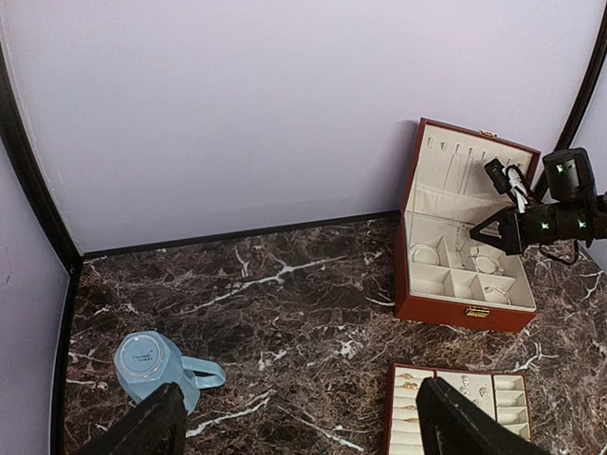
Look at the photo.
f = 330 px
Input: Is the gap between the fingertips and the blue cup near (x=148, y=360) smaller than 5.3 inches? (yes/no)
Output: no
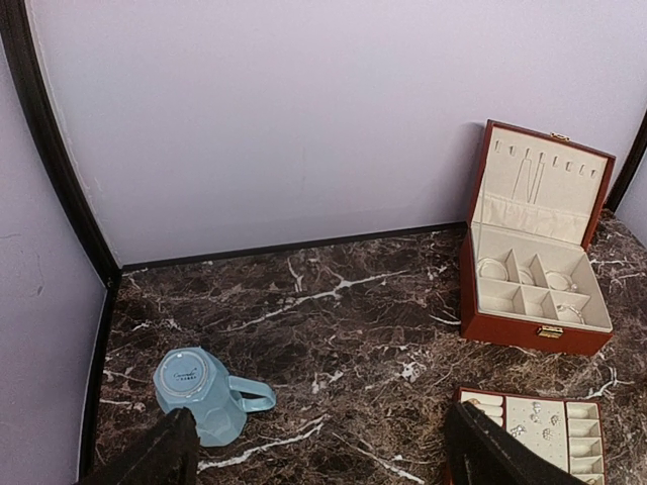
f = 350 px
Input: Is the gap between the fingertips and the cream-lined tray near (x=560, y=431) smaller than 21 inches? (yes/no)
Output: yes
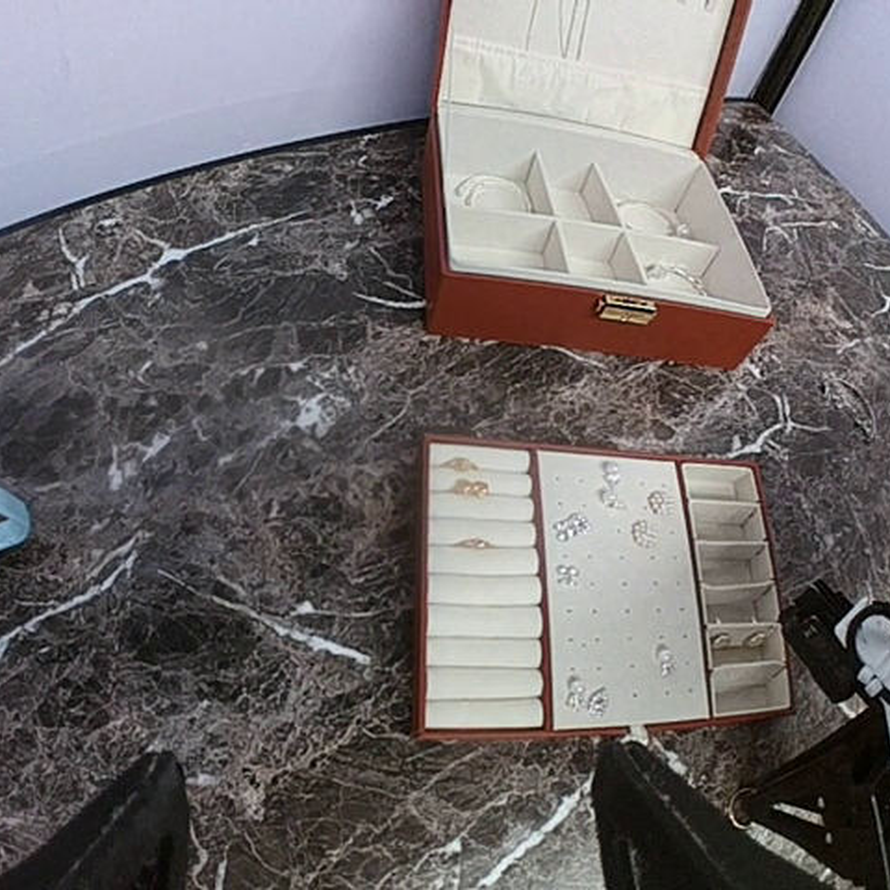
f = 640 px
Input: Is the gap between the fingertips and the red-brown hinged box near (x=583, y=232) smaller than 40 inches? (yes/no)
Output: yes
